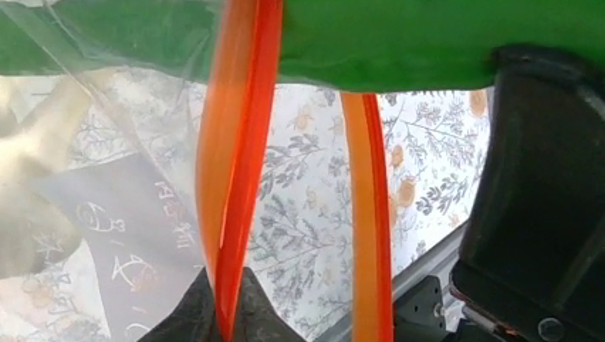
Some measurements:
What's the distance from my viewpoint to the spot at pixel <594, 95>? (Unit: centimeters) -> Depth: 9.3 cm.
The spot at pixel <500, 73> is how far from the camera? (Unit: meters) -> The spot at pixel <500, 73> sits about 0.100 m away.
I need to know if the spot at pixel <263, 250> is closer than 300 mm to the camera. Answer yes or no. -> No.
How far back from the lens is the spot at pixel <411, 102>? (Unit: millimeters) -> The spot at pixel <411, 102> sits about 604 mm away.
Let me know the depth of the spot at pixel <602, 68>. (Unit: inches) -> It's about 3.7 in away.
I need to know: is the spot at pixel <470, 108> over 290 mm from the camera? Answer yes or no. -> Yes.
